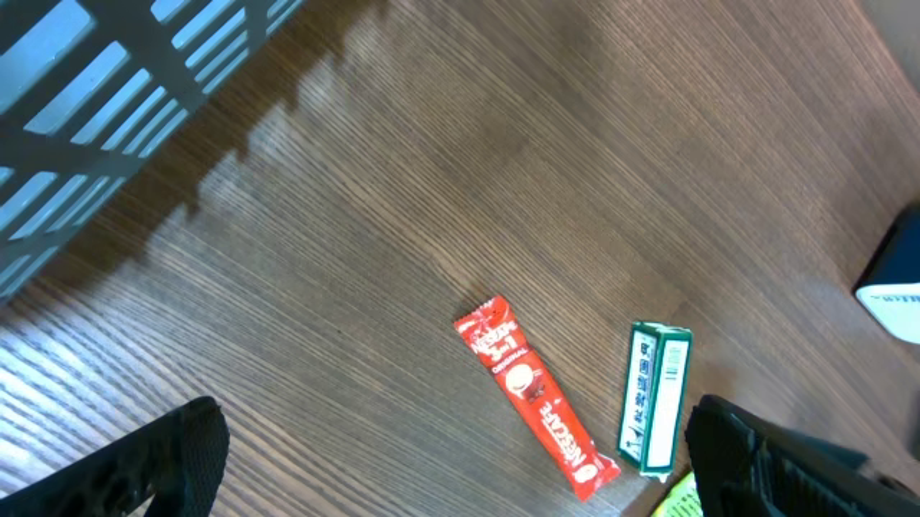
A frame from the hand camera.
### Please estimate how far the snack bag near (490, 331) lies ahead of the gripper tips along its pointing axis. [inches]
6.7 inches

### Gripper needs to go left or right to reach the snack bag near (490, 331)?
right

